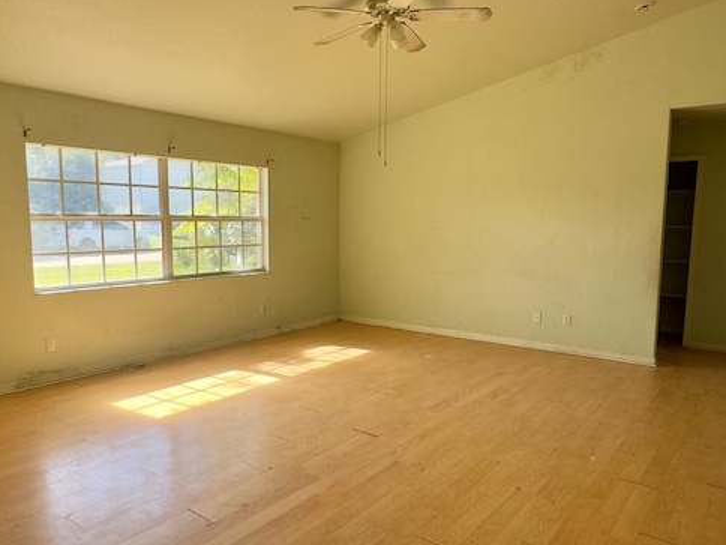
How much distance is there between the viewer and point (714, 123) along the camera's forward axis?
537cm

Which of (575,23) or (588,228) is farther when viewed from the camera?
(588,228)

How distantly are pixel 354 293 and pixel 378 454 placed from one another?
416 centimetres

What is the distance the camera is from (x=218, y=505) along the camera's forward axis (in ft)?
7.87

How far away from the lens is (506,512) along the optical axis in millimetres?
2373

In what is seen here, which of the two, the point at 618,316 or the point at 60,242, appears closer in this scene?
the point at 60,242

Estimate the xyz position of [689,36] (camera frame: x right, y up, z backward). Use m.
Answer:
(2.84, 2.05, -4.53)

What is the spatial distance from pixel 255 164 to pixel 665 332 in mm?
5302

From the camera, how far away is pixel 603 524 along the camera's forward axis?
2287 millimetres

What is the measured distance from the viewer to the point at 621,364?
4959 millimetres

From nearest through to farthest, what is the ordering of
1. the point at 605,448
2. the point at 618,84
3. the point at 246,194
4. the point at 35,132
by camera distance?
the point at 605,448
the point at 35,132
the point at 618,84
the point at 246,194

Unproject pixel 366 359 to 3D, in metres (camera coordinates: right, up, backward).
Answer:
(0.03, -0.88, -5.08)

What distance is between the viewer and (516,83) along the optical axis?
5483 mm

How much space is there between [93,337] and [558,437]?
3.92m

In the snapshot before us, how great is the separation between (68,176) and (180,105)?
1218 mm

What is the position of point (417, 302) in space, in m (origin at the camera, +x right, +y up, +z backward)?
(0.69, -0.38, -6.41)

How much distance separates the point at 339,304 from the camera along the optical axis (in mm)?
7224

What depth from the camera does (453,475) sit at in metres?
2.72

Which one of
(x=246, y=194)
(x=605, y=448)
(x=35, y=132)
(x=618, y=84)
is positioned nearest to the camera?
(x=605, y=448)

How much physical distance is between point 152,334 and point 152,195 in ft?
4.48

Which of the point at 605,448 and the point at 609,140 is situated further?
the point at 609,140

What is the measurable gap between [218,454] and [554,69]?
4802mm

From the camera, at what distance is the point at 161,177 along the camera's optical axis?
4.98m
